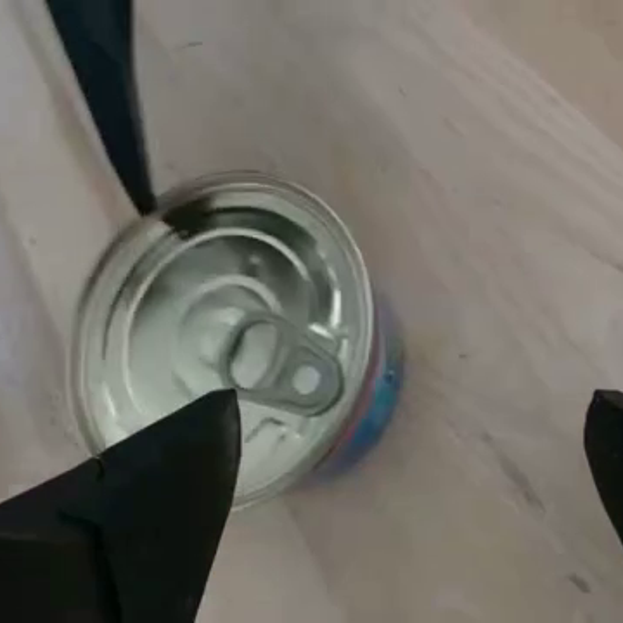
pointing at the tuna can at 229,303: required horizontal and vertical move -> Left by 42 millimeters, then up by 10 millimeters
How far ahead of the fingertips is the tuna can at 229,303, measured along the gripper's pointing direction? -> 34 millimeters
